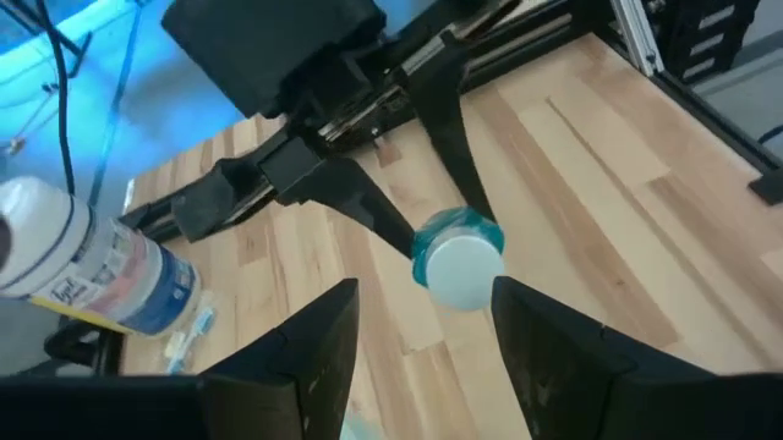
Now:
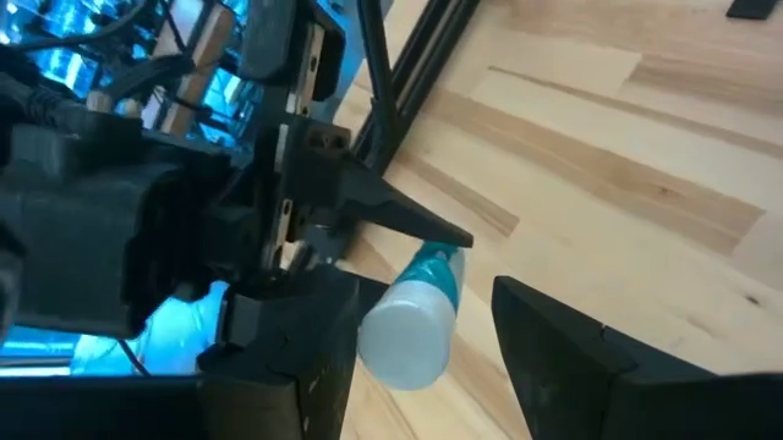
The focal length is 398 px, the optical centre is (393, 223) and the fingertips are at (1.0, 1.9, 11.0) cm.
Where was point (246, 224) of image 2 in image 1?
[366, 87]
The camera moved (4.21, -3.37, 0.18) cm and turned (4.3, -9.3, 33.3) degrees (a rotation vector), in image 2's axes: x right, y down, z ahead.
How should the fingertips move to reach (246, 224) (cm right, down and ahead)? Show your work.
In image 1: (366, 87)
Lens distortion: small
With the camera's turn undone = (366, 87) rotated by (-4.3, 9.3, -33.3) degrees = (367, 137)
Parallax in x = 367 - 246 = 121 px
Pixels from centre = 367 - 393 = -26 px
Depth = (focal length * move right - pixels from centre * move ahead) / parallax = (398 * 4.21 - (-26) * 0.18) / 121 = (1675.58 - (-4.68)) / 121 = 1680.26 / 121 = 13.9 cm
Right of the camera = (x - centre x) * depth / focal length = (246 - 393) * 13.9 / 398 = -5.1 cm
Down from the camera = (y - centre y) * depth / focal length = (224 - 223) * 13.9 / 398 = 0.0 cm
Offset = (right, down, depth) - fingertips = (-5.1, 0.0, 13.9) - (1.0, 1.9, 11.0) = (-6.1, -1.9, 2.9) cm
Between the fingers? no
